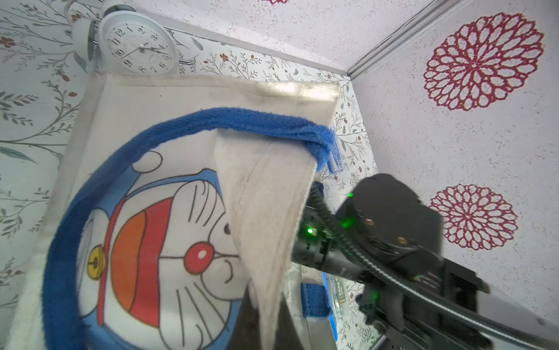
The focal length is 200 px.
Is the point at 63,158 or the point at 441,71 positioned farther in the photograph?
the point at 441,71

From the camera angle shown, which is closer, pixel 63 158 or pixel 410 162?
pixel 63 158

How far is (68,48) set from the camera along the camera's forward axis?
281 millimetres

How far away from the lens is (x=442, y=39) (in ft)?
1.79

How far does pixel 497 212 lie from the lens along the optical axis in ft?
1.65

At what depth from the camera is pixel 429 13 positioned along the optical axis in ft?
1.78

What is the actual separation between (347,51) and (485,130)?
0.42 metres

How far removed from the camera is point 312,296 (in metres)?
0.36

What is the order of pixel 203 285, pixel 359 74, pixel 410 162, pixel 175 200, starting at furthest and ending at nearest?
pixel 359 74 → pixel 410 162 → pixel 175 200 → pixel 203 285

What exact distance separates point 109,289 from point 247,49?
502 mm

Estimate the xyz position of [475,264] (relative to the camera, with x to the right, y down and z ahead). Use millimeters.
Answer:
(587, 236, 543)

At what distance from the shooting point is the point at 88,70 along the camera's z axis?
0.28m

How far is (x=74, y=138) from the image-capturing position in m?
0.24

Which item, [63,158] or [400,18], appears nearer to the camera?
[63,158]

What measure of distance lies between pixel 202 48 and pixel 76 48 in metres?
0.20

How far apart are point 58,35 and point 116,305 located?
0.37 metres

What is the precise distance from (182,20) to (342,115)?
462 mm

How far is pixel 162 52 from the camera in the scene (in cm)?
30.2

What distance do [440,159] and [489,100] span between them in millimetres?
166

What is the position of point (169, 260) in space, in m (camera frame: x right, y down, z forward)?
(-0.062, 0.053, 0.127)

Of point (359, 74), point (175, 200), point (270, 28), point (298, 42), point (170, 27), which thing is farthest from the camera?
point (359, 74)

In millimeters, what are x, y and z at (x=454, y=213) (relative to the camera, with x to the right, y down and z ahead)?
(550, 110, 567)

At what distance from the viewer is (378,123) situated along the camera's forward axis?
2.324 ft
